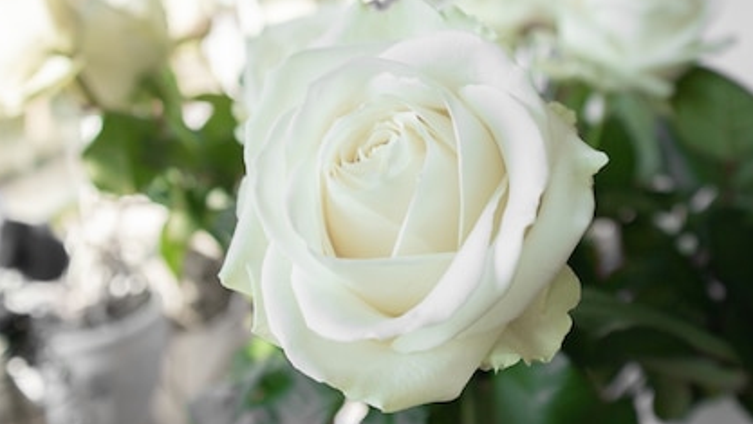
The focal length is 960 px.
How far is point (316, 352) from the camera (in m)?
0.238
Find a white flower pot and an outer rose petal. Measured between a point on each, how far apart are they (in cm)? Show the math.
White flower pot: at (109, 379), depth ~ 60.4 cm
Outer rose petal: at (367, 356), depth ~ 23.8 cm
Difference across the image ~ 20.3 cm
Depth difference = 60.4 - 23.8 = 36.6 cm
Distance = sqrt(difference across the image**2 + depth difference**2) = sqrt(20.3**2 + 36.6**2) = 41.9 cm
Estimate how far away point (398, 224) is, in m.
0.250
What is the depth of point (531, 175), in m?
0.228
